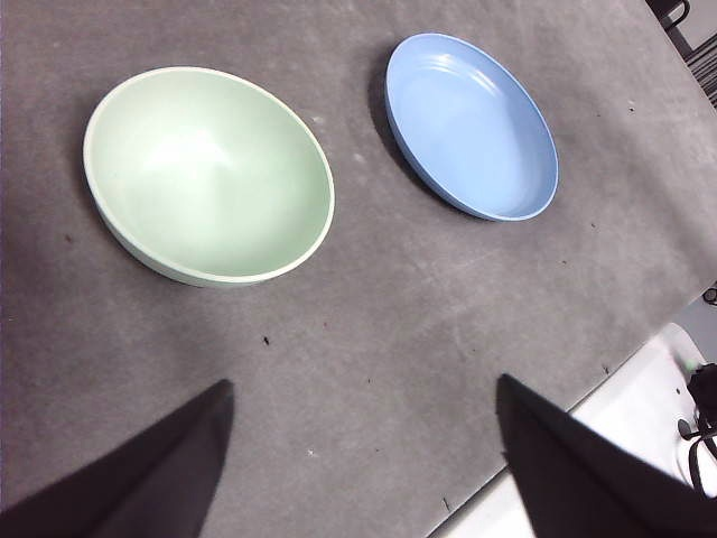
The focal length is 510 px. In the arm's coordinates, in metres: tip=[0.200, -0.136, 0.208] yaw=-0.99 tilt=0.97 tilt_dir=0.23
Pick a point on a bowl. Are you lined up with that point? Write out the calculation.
Bowl: pixel (207, 173)
Going straight down, the gripper lands at: (211, 488)
Error right in the picture ≈ -0.035 m
Error up in the picture ≈ 0.186 m
Picture right, in the arm's axes = (cos(yaw), sin(yaw)) = (cos(-0.99), sin(-0.99)) = (0.549, -0.836)
Picture up, in the arm's axes = (-sin(yaw), cos(yaw)) = (0.836, 0.549)
Move = error right × picture right + error up × picture up = -0.035 × (0.549, -0.836) + 0.186 × (0.836, 0.549) = (0.136, 0.131) m
Target = tip + move = (0.200, -0.136) + (0.136, 0.131) = (0.336, -0.005) m
Distance to move = √(0.136² + 0.131²) = 0.189 m
Lined up (within 0.02 m)? 0.189 ≥ 0.02, so no
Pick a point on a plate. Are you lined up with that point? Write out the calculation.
Plate: pixel (471, 124)
Going straight down, the gripper lands at: (211, 488)
Error right in the picture ≈ 0.196 m
Error up in the picture ≈ 0.338 m
Picture right, in the arm's axes = (cos(yaw), sin(yaw)) = (cos(-0.99), sin(-0.99)) = (0.549, -0.836)
Picture up, in the arm's axes = (-sin(yaw), cos(yaw)) = (0.836, 0.549)
Move = error right × picture right + error up × picture up = 0.196 × (0.549, -0.836) + 0.338 × (0.836, 0.549) = (0.390, 0.022) m
Target = tip + move = (0.200, -0.136) + (0.390, 0.022) = (0.590, -0.114) m
Distance to move = √(0.390² + 0.022²) = 0.391 m
Lined up (within 0.02 m)? 0.391 ≥ 0.02, so no
